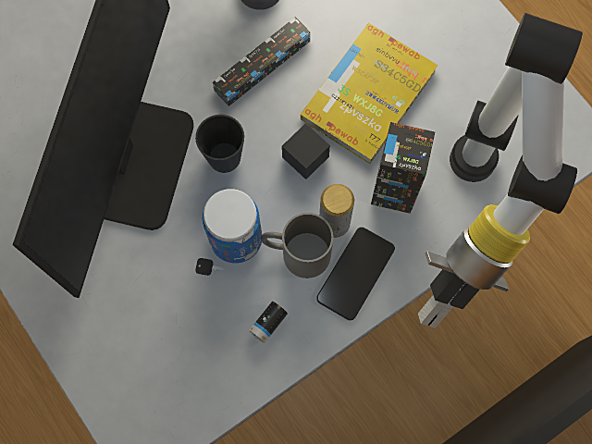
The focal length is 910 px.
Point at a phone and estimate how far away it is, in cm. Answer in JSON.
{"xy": [355, 273], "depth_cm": 151.3}
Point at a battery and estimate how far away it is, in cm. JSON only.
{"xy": [268, 322], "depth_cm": 146.6}
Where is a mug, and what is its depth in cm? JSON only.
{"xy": [304, 244], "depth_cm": 153.1}
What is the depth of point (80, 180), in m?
1.301
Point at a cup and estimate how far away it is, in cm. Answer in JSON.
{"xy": [220, 141], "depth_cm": 157.6}
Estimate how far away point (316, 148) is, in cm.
152.2
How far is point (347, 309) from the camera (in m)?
1.496
